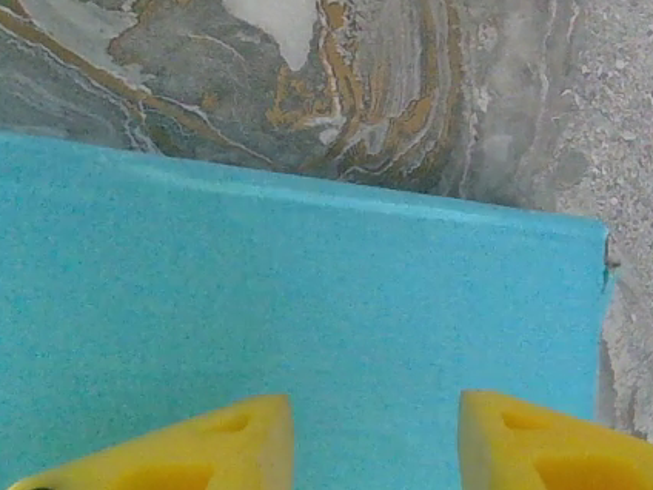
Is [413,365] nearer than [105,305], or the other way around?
[105,305]

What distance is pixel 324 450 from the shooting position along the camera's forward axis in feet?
0.384

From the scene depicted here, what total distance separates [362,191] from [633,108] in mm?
106

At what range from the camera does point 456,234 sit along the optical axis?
0.124m

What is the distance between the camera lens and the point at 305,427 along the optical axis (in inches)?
4.51

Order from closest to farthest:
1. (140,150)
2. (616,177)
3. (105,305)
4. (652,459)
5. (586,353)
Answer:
(652,459) < (105,305) < (140,150) < (586,353) < (616,177)

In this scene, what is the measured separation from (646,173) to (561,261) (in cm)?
7.1

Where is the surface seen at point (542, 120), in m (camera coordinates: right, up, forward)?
(0.059, 0.034, 0.160)

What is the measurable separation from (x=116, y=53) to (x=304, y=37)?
38mm

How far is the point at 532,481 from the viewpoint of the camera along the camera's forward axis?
6.5 cm

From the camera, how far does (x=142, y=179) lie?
0.101 meters

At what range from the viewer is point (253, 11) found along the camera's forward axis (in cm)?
12.0

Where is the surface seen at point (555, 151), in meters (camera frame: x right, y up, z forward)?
(0.064, 0.026, 0.165)

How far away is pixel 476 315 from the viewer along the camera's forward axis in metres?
0.128

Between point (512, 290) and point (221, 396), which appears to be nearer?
point (221, 396)

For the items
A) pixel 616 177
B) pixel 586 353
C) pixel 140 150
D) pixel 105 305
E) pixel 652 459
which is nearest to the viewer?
pixel 652 459

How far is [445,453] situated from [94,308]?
0.076 metres

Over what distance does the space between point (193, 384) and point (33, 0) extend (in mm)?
72

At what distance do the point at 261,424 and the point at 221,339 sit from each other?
0.093 feet

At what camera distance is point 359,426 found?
119 mm

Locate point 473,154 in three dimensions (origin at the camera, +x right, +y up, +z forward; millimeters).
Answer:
(38, 23, 154)

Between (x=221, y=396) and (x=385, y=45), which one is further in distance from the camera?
(x=385, y=45)

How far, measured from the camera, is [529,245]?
0.133 meters
